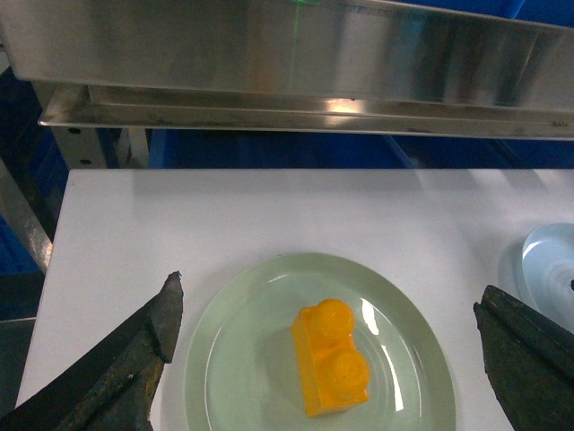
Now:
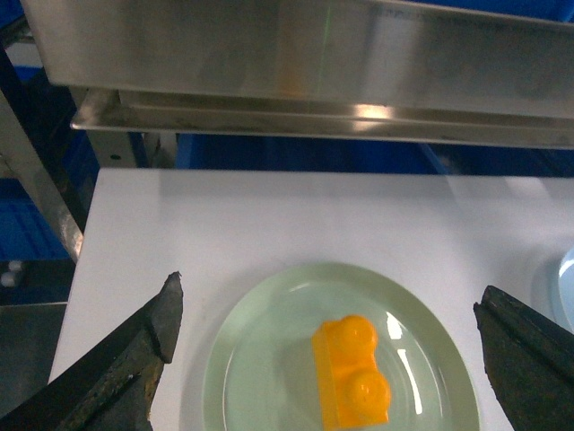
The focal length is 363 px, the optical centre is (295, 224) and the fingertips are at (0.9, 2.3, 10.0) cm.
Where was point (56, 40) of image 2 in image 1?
[21, 34]
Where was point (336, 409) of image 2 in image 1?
[318, 391]
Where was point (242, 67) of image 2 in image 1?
[213, 62]
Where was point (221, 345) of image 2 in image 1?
[201, 339]
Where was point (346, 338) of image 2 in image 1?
[324, 321]
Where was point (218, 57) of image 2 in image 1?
[188, 51]
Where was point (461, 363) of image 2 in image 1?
[436, 343]
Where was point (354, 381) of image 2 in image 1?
[334, 361]
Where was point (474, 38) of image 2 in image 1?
[437, 33]
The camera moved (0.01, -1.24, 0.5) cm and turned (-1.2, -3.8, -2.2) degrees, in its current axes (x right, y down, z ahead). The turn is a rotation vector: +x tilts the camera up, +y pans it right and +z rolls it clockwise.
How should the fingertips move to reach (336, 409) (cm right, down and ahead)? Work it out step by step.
In image 1: (318, 391)
Lens distortion: small
Without the rotation = (318, 391) rotated by (1.2, 3.8, 2.2) degrees = (336, 384)
Disparity in y = 384 - 409 = -25 px
Pixels from centre = 384 - 224 = 160 px
Depth = (focal length * move down - pixels from centre * move ahead) / disparity = (363 * (-1.24) - 160 * 0.5) / (-25) = (-450.12 - 80) / (-25) = -530.12 / (-25) = 21.2 cm
Right of the camera = (x - centre x) * depth / focal length = (336 - 295) * 21.2 / 363 = 2.4 cm
Down from the camera = (y - centre y) * depth / focal length = (409 - 224) * 21.2 / 363 = 10.8 cm
From the fingertips = (right, down, depth) - fingertips = (2.4, 10.8, 21.2) - (0.9, 2.3, 10.0) = (1.5, 8.5, 11.2) cm
Between the fingers? no
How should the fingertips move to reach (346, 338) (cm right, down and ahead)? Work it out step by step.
In image 1: (324, 321)
Lens distortion: small
Without the rotation = (324, 321) rotated by (1.2, 3.8, 2.2) degrees = (345, 315)
Disparity in y = 315 - 338 = -23 px
Pixels from centre = 315 - 224 = 91 px
Depth = (focal length * move down - pixels from centre * move ahead) / disparity = (363 * (-1.24) - 91 * 0.5) / (-23) = (-450.12 - 45.5) / (-23) = -495.62 / (-23) = 21.5 cm
Right of the camera = (x - centre x) * depth / focal length = (346 - 295) * 21.5 / 363 = 3.0 cm
Down from the camera = (y - centre y) * depth / focal length = (338 - 224) * 21.5 / 363 = 6.8 cm
From the fingertips = (right, down, depth) - fingertips = (3.0, 6.8, 21.5) - (0.9, 2.3, 10.0) = (2.1, 4.5, 11.5) cm
Between the fingers? no
